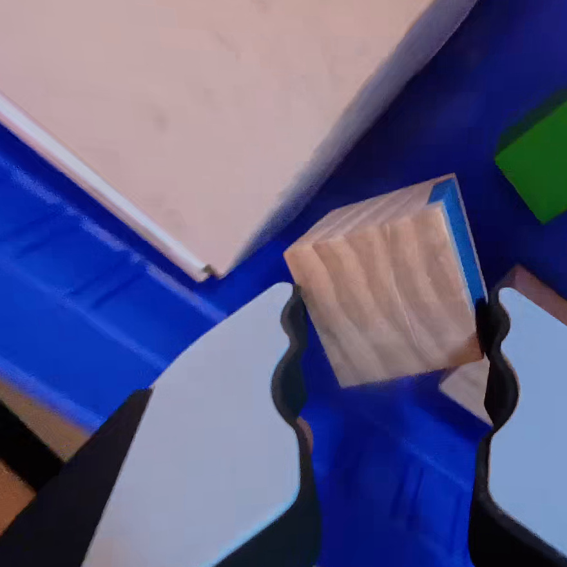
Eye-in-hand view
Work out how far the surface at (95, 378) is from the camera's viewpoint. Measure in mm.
about 149 millimeters
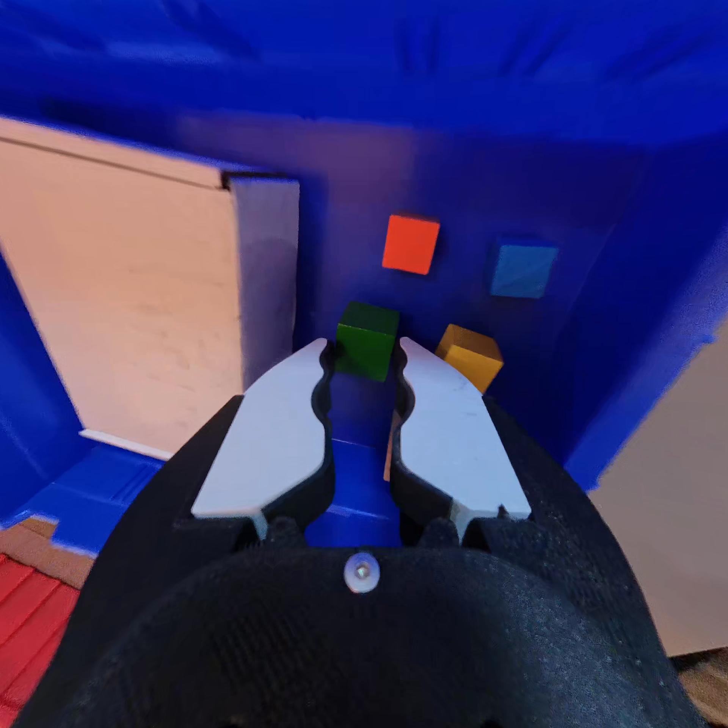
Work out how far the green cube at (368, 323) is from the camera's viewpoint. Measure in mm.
about 130 millimeters
